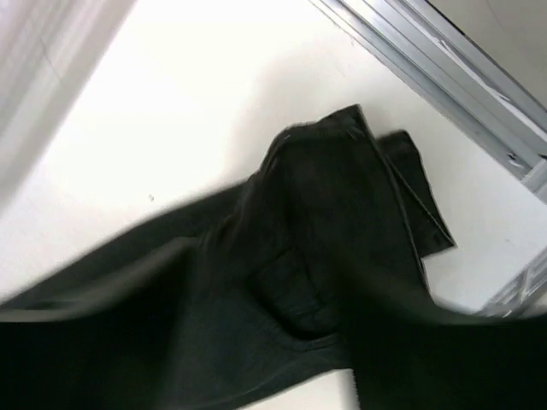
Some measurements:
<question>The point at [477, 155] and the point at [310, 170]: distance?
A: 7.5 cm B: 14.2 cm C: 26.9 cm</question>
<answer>B</answer>
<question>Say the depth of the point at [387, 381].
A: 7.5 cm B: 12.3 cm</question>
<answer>A</answer>
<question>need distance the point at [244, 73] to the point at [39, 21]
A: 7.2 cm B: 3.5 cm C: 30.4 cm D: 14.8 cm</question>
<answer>D</answer>
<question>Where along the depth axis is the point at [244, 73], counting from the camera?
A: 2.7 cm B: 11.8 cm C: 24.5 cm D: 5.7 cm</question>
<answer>C</answer>
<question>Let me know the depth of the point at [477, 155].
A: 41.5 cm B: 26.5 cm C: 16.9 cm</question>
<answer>B</answer>
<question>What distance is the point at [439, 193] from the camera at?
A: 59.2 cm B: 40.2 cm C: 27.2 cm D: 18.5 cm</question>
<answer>C</answer>
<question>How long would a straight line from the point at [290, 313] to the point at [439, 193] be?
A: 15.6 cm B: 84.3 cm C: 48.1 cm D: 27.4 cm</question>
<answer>A</answer>
